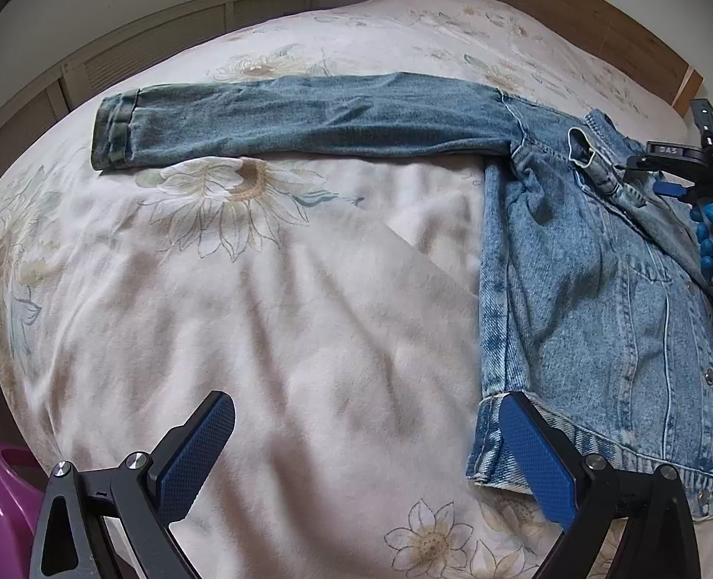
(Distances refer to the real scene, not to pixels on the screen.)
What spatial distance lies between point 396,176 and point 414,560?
0.229m

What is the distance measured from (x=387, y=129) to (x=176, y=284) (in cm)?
18.9

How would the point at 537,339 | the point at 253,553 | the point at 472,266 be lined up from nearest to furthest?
the point at 253,553 < the point at 537,339 < the point at 472,266

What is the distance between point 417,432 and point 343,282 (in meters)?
0.083

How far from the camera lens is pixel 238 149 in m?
0.209

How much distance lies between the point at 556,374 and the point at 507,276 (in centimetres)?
6.3

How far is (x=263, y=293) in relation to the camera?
155mm

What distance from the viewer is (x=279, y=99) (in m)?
0.239

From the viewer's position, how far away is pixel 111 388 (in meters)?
0.116

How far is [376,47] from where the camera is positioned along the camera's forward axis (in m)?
0.407

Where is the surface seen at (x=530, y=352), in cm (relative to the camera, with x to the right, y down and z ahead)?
(9.3, 3.3, 14.7)

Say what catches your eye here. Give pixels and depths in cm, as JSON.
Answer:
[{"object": "floral bedspread", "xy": [261, 315], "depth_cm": 14.9}, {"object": "blue denim jacket", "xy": [591, 315], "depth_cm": 16.2}]

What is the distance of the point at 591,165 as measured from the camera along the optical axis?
8.99 inches

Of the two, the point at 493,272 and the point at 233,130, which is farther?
the point at 233,130

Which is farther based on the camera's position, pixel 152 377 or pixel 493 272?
pixel 493 272

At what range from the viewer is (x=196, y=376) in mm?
128

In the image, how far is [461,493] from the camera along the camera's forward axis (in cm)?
10.8

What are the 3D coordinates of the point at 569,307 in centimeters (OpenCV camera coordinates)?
(13.4, 1.0, 16.4)
